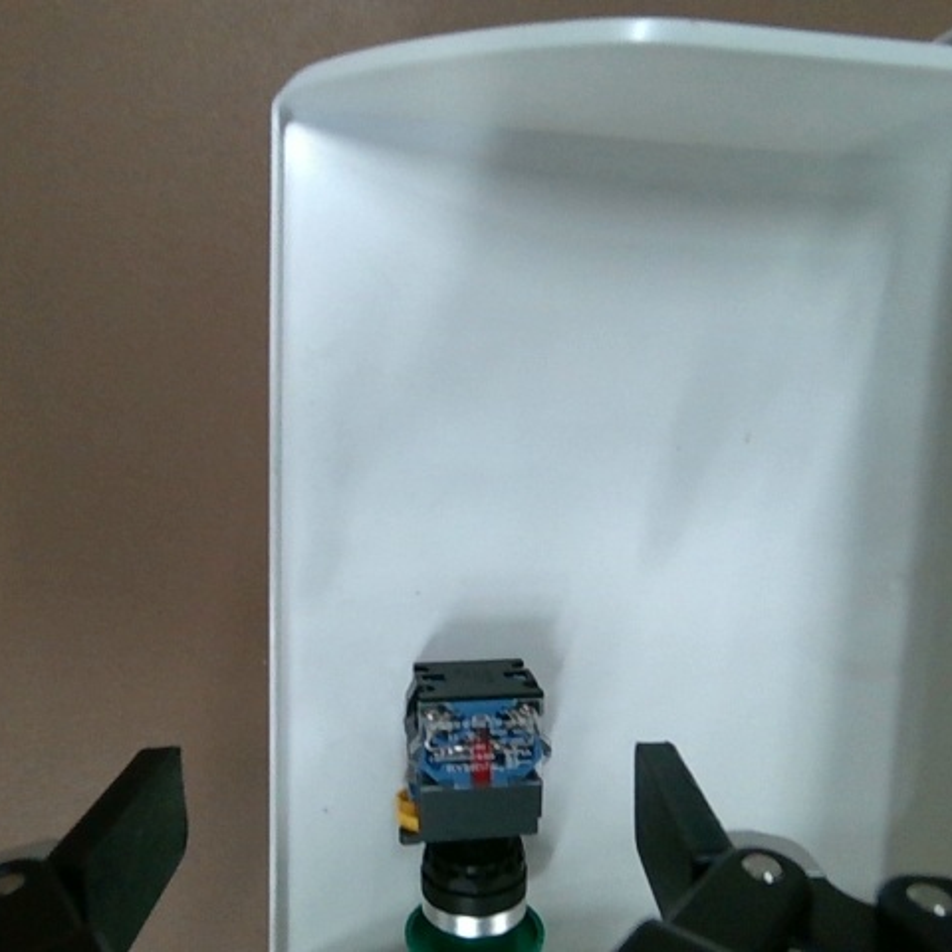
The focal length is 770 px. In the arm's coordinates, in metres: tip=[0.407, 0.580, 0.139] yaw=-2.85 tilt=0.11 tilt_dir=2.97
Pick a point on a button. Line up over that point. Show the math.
Button: pixel (476, 766)
Where the gripper would land: (398, 655)
Offset right in the image ≈ 0.019 m
Offset up in the image ≈ -0.018 m
Image right, in the arm's axes = (cos(yaw), sin(yaw)) = (cos(-2.85), sin(-2.85)) = (-0.958, -0.287)
Image up, in the arm's axes = (-sin(yaw), cos(yaw)) = (0.287, -0.958)
Move = offset right × image right + offset up × image up = 0.019 × (-0.958, -0.287) + (-0.018) × (0.287, -0.958) = (-0.023, 0.012) m
Goal = tip + move = (0.407, 0.580) + (-0.023, 0.012) = (0.384, 0.592) m
Length of the move = √((-0.023)² + 0.012²) = 0.026 m
Lined up to begin with (within 0.02 m)? 0.026 ≥ 0.02, so no
